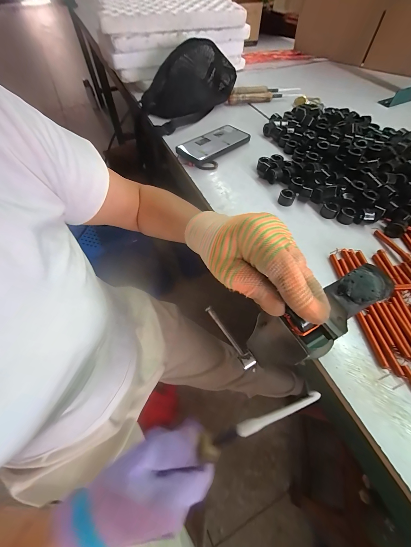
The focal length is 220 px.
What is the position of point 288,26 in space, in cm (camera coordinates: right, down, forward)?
(38.1, -113.5, 102.2)

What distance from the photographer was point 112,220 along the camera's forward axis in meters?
0.347

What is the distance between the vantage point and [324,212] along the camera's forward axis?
14.94 inches

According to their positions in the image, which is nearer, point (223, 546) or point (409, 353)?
point (409, 353)

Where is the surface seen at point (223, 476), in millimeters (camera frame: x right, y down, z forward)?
(59, 677, 740)

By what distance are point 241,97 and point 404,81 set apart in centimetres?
58.6

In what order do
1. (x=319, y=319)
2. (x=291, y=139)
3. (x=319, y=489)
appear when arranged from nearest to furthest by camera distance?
(x=319, y=319)
(x=291, y=139)
(x=319, y=489)

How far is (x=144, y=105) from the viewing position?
1.921ft

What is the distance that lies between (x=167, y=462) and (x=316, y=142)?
56.1cm

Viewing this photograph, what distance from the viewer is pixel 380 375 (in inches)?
9.76

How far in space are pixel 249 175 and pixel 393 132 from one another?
35.9 cm

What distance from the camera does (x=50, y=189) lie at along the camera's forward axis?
0.205 m

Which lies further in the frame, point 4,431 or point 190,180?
point 190,180

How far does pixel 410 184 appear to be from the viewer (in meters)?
0.377

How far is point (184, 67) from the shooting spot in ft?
1.754

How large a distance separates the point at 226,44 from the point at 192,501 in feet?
3.263

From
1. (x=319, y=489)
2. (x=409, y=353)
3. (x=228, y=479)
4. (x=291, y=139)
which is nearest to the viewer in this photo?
(x=409, y=353)

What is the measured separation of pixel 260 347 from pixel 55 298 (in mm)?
194

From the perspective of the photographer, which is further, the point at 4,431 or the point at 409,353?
the point at 409,353

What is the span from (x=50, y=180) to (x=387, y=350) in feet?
1.304

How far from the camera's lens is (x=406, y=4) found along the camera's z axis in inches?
24.65

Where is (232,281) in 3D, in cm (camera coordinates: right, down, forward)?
(2.4, 0.7, 20.1)

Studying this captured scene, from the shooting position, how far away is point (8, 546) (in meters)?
0.184
